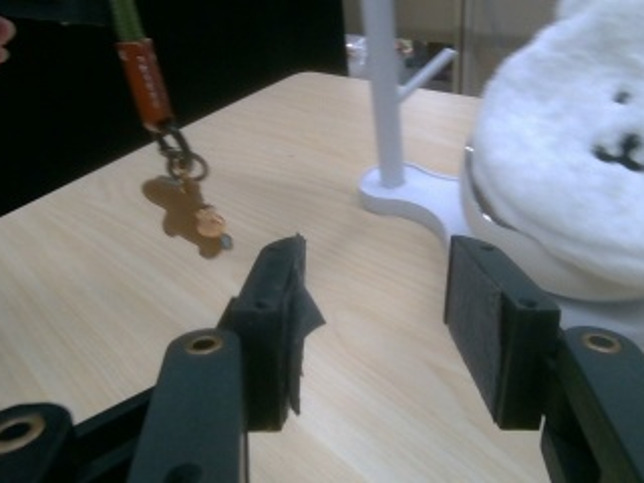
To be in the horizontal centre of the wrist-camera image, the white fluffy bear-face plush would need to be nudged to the left.
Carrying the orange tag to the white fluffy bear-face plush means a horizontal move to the right in the frame.
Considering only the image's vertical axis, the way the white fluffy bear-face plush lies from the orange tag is down.
